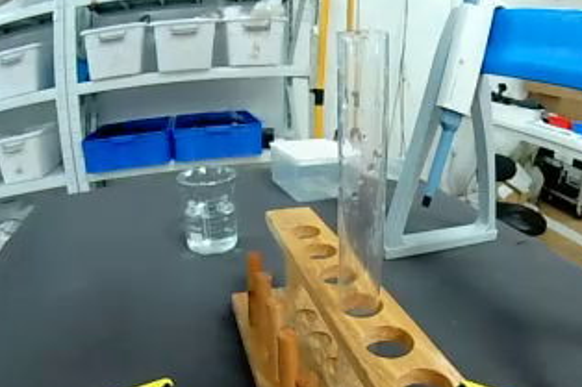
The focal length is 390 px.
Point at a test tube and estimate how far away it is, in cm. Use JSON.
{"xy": [360, 49], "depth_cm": 12.9}
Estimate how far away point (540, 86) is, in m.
2.689
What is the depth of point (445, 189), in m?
2.868
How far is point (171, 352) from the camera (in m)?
0.272
